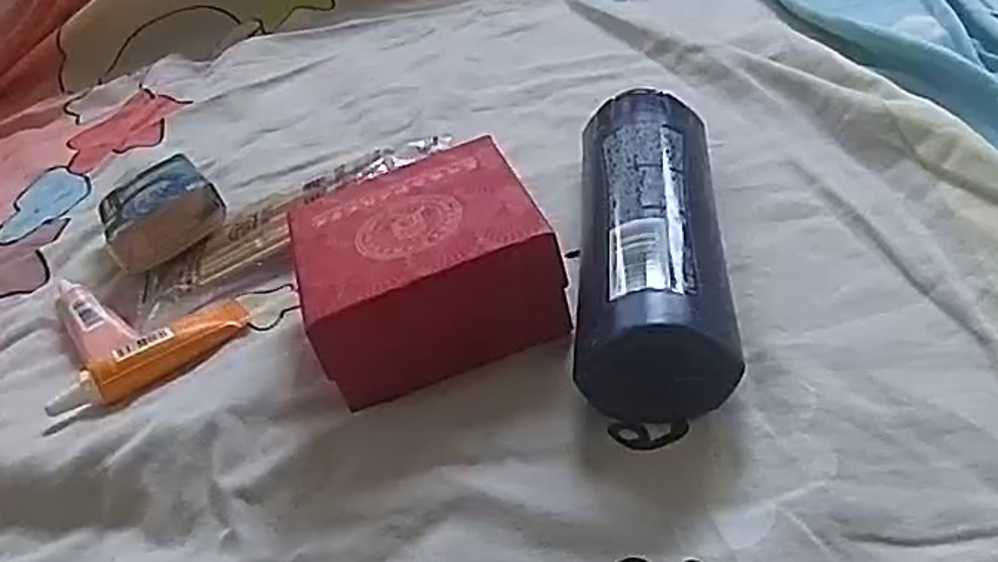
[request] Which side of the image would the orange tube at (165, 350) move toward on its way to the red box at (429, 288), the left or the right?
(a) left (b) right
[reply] b
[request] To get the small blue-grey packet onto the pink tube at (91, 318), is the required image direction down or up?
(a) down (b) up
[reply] a
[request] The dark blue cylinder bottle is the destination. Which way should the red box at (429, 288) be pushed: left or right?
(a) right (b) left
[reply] a
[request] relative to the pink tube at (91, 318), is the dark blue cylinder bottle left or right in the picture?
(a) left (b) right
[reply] b
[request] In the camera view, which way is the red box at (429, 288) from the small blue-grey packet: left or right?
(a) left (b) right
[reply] b
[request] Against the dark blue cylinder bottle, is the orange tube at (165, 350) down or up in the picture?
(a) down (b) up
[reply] a
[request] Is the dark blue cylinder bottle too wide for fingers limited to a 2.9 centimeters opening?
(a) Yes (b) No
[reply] a
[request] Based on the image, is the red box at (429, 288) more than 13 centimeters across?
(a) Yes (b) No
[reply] b
